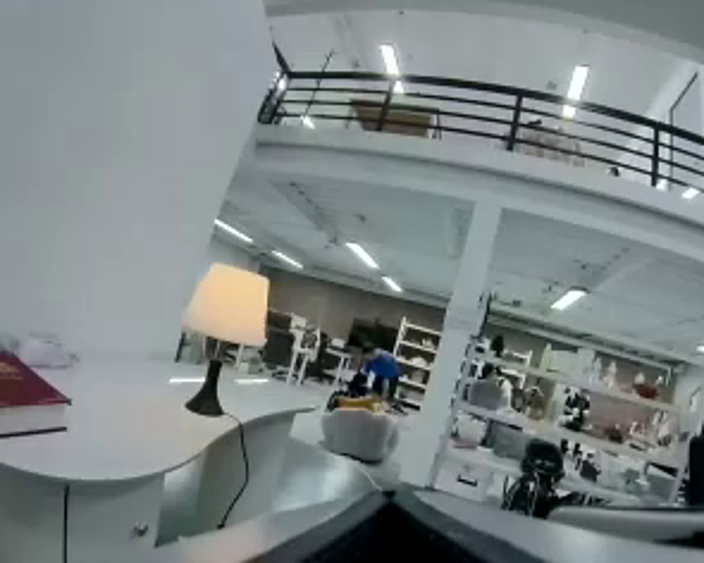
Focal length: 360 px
> Could you estimate how much farther the spot at 678,251 is from the camera than the lamp near 230,308?
4.8 feet
> Depth comparison between the spot at 330,306 and the spot at 354,177: which is farther?
The spot at 330,306
> camera to the spot at 614,478 distance pls
8.2 feet
> How far is the lamp near 230,308 away from the spot at 330,306?
18.7 feet
> distance from camera to the spot at 557,87?
13.3 feet
